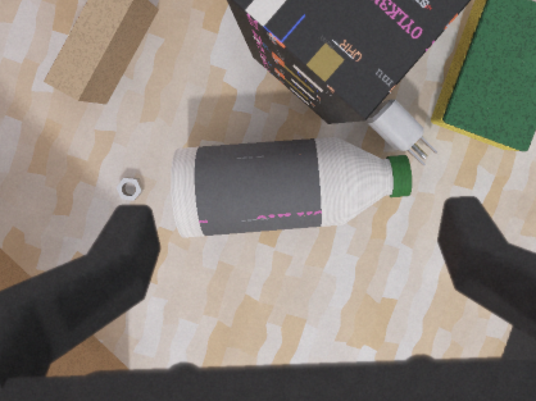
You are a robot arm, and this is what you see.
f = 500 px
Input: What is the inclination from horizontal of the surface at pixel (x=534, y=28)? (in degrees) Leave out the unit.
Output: 0
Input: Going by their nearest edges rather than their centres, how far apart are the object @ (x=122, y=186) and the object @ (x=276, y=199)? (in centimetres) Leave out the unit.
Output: 3
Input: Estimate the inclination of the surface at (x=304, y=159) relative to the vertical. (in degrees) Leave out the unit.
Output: 53
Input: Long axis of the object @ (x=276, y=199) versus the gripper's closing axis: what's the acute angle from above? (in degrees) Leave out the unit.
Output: 3
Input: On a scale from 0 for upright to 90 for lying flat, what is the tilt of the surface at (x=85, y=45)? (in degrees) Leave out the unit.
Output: 90
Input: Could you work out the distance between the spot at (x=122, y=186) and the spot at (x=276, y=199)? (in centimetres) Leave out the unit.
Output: 13
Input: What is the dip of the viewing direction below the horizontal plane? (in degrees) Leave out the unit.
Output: 81
